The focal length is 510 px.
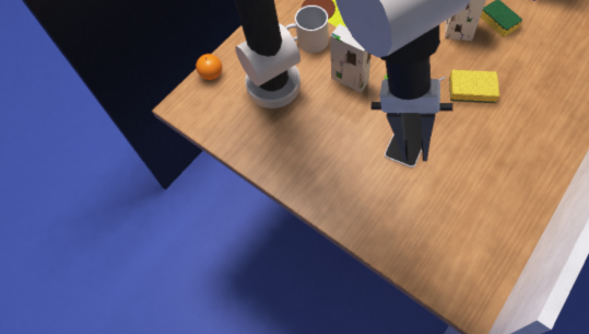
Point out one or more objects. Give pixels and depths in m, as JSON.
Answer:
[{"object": "box", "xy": [349, 60], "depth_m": 1.147}, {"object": "sponge", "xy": [501, 18], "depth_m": 1.260}]

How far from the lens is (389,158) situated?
3.746ft

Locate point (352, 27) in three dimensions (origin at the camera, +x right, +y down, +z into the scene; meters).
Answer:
(0.065, -0.156, 0.561)

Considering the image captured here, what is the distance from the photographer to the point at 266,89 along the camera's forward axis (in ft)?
3.96

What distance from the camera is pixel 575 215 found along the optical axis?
838mm

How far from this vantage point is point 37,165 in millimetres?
2265

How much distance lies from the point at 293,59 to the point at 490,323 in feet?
2.22

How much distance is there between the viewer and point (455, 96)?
1185 millimetres

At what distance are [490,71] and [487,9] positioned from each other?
7.94 inches

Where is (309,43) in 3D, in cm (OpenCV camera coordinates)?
(3.9, -31.0, 126.1)

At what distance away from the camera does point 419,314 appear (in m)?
1.87

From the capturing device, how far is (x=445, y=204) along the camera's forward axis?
1092 millimetres

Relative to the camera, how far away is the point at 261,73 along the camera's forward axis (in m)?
1.11

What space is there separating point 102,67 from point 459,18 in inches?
39.47
